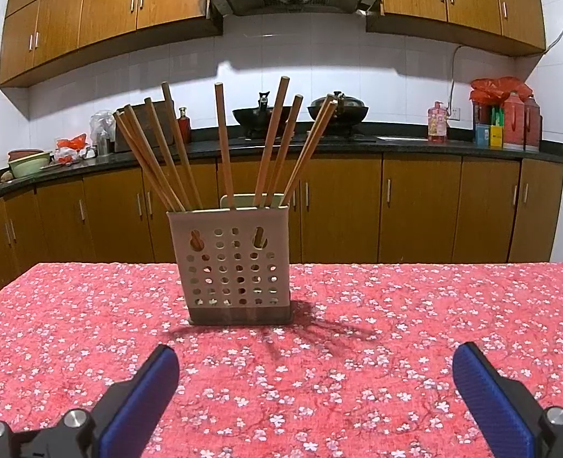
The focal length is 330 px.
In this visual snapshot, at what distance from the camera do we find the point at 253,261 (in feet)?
1.185

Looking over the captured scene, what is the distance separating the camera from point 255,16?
5.800ft

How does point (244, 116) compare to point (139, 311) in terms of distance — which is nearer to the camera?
point (139, 311)

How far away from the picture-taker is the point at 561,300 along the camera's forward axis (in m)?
0.370

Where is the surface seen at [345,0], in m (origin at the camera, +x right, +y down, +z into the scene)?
(0.316, -1.299, 1.529)

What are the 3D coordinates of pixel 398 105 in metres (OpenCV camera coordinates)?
(0.709, -0.788, 1.892)

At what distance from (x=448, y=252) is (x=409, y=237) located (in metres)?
0.248

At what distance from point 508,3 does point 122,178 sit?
7.844 ft

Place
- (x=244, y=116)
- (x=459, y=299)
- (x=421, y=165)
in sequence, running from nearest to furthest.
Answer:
(x=459, y=299)
(x=421, y=165)
(x=244, y=116)

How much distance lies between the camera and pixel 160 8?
142.8 centimetres

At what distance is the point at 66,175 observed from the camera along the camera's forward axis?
150.7cm

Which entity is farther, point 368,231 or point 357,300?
point 368,231

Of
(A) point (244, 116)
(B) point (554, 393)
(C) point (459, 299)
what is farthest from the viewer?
(A) point (244, 116)

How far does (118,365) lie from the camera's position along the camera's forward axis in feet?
1.013

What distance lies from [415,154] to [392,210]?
29.2 centimetres

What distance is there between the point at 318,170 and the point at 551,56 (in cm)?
169.6

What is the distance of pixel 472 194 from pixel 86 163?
2087 millimetres

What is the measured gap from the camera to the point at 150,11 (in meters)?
1.432

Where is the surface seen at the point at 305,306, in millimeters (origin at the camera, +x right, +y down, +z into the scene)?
(31, 100, 422)

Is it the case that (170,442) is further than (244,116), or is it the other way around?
(244,116)

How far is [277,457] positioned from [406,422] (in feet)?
0.361

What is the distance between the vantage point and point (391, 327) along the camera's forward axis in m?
0.362

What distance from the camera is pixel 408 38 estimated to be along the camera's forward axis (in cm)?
175.9
